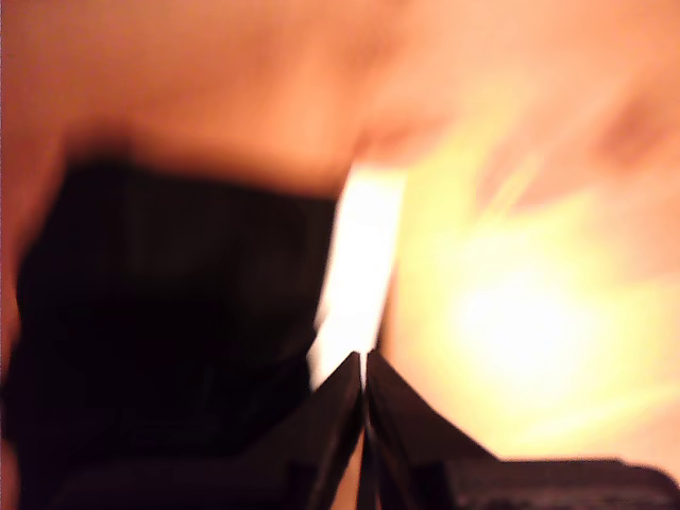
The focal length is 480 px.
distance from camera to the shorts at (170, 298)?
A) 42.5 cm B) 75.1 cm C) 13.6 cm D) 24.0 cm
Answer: D
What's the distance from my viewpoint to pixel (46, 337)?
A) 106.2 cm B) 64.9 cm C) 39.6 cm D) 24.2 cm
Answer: D
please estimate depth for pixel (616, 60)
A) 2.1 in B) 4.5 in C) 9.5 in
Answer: C
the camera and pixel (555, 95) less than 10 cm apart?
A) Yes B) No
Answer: B
